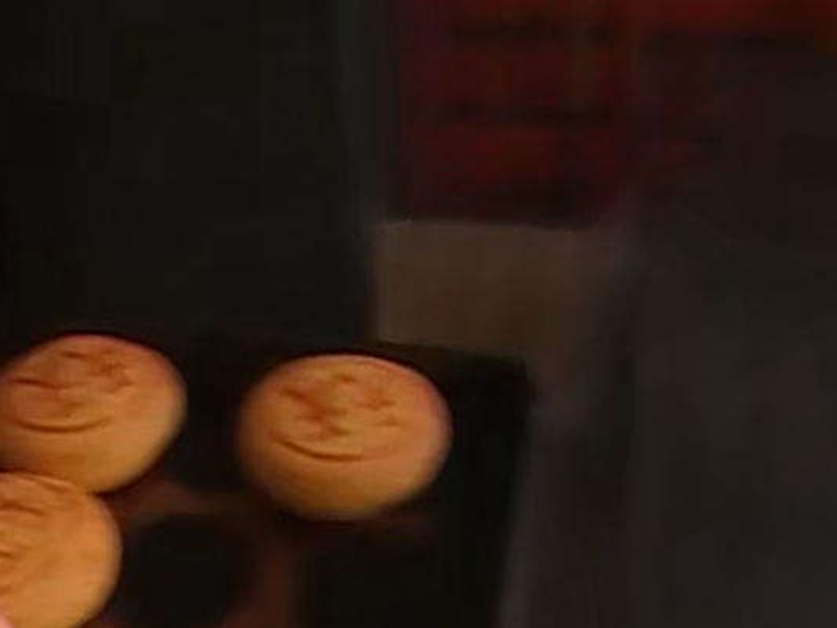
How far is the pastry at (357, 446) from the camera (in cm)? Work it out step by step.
Edges: (237, 437), (452, 437)
Actual size ≈ 10.8 cm
Size in pixels = 452 - 237 = 215 px
Focal length ≈ 1160 px
Distance = focal length * actual size / size in pixels = 1160 * 10.8 / 215 = 58.3 cm
